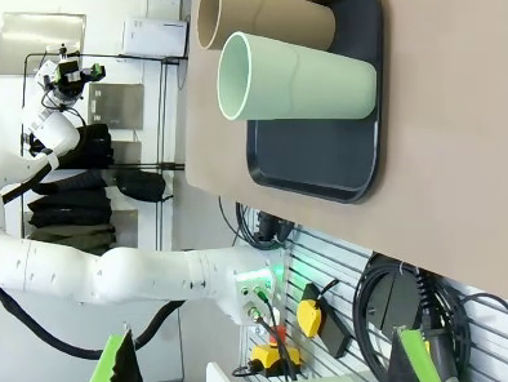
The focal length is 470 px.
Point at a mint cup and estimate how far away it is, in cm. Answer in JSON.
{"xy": [271, 80], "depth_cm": 42.0}
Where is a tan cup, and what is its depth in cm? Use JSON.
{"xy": [231, 7], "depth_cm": 48.2}
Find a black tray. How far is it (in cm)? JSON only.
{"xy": [325, 159], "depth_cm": 58.9}
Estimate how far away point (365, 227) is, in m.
0.519
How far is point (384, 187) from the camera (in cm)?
48.8
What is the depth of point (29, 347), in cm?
393.3
